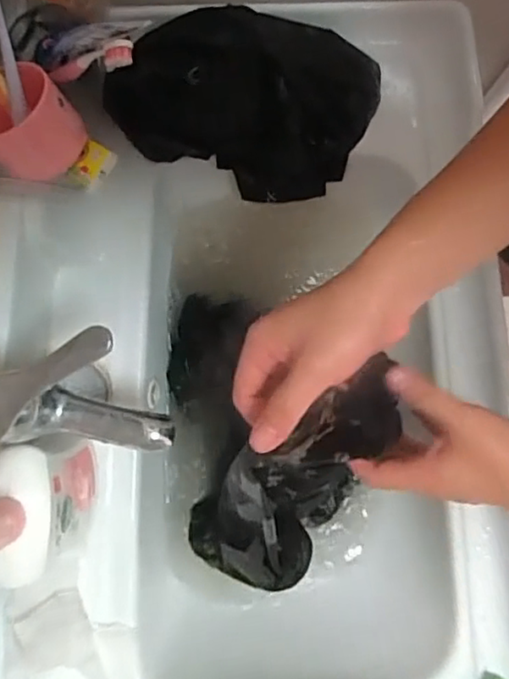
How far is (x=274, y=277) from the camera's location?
26.73 inches

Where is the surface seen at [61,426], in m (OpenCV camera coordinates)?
(-0.144, 0.054, 0.486)

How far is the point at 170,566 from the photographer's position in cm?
68.6

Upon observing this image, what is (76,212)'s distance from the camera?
0.603 meters

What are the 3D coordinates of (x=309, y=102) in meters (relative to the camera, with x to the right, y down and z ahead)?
(0.056, -0.241, 0.554)

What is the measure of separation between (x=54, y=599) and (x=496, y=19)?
29.80 inches

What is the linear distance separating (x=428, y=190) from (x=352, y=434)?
0.630 ft

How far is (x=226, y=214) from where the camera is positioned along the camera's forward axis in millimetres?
665

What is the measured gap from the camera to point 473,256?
1.280 feet

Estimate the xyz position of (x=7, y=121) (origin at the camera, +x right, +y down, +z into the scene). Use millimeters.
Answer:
(-197, -179, 457)

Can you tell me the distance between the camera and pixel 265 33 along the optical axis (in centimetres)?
54.3

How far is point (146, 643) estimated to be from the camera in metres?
0.636

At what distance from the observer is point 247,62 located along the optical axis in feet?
1.756

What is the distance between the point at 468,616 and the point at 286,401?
13.05 inches

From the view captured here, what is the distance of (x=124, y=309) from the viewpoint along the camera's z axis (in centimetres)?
65.9

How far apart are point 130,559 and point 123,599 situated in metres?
0.032

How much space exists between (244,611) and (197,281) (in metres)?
0.328
